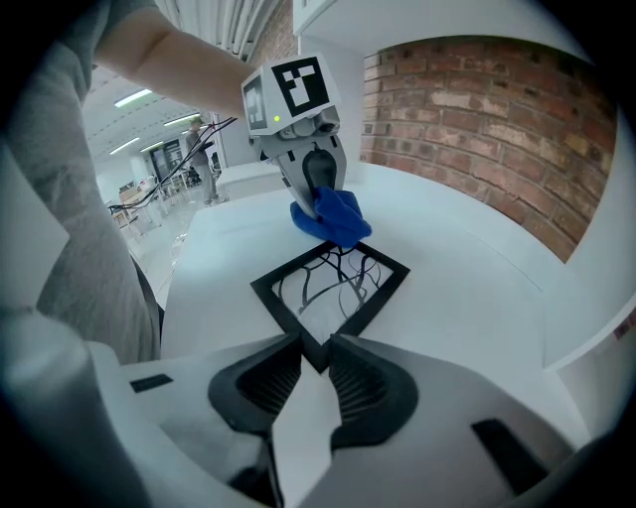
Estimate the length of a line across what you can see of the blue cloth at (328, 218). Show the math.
Real size ~ 6.9 cm
Endpoints: (317, 196), (343, 246)
Apparent size = sqrt((343 - 317)**2 + (246 - 196)**2) = 56 px
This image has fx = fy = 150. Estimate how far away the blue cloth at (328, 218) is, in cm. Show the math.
Depth = focal length * real size / apparent size = 150 * 6.9 / 56 = 18.5 cm
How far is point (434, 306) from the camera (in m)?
0.14
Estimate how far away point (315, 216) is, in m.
0.20
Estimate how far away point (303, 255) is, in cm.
19.4
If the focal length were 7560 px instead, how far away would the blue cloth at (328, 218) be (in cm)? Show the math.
Depth = focal length * real size / apparent size = 7560 * 6.9 / 56 = 931.5 cm
